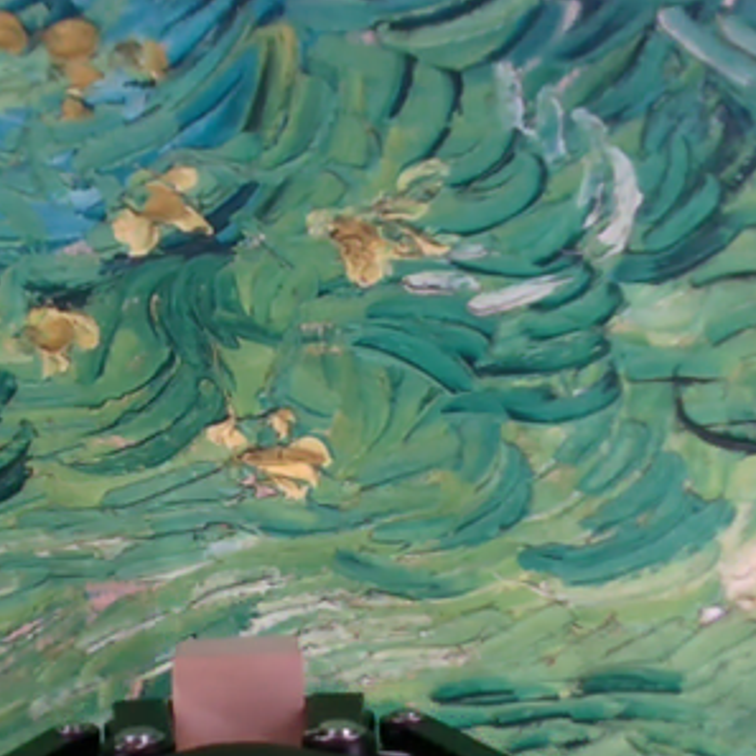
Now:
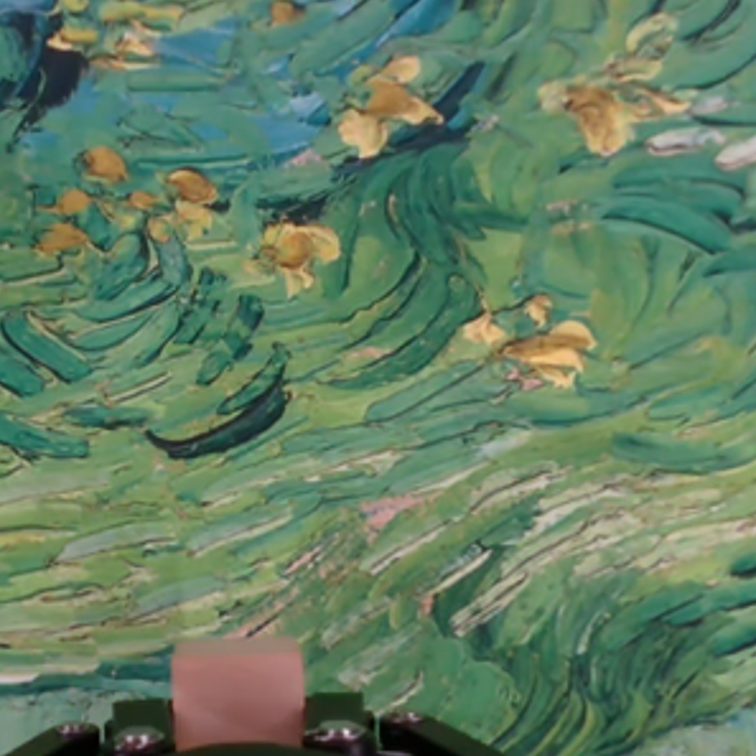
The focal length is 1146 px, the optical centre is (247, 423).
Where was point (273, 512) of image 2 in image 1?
[0, 581]
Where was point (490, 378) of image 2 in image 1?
[225, 480]
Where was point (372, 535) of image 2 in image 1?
[92, 616]
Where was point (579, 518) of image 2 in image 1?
[293, 625]
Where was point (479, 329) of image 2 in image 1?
[222, 433]
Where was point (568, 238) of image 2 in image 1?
[318, 358]
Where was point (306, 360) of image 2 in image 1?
[52, 440]
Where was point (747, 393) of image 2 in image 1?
[469, 528]
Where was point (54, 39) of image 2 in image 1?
out of view
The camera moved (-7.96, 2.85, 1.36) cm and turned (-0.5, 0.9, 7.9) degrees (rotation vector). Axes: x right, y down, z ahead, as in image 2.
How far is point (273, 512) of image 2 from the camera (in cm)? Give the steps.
In image 1: (0, 581)
Lens distortion: small
Without the rotation = (0, 581) rotated by (0.5, -0.9, -7.9) degrees = (5, 605)
Parallax in x = 5 − 273 = -268 px
Pixels from centre = 5 − 247 = -242 px
Depth = (focal length × move right − pixels from centre × move ahead) ÷ parallax = (1146 × (-7.96) − (-242) × 1.36) ÷ (-268) = (-9122.16 − (-329.12)) ÷ (-268) = -8793.04 ÷ (-268) = 32.8 cm
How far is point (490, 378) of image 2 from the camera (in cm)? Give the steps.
In image 1: (225, 480)
Lens distortion: small
Without the rotation = (225, 480) rotated by (0.5, -0.9, -7.9) degrees = (214, 474)
Parallax in x = 214 − 490 = -276 px
Pixels from centre = 214 − 247 = -33 px
Depth = (focal length × move right − pixels from centre × move ahead) ÷ parallax = (1146 × (-7.96) − (-33) × 1.36) ÷ (-276) = (-9122.16 − (-44.88)) ÷ (-276) = -9077.28 ÷ (-276) = 32.9 cm
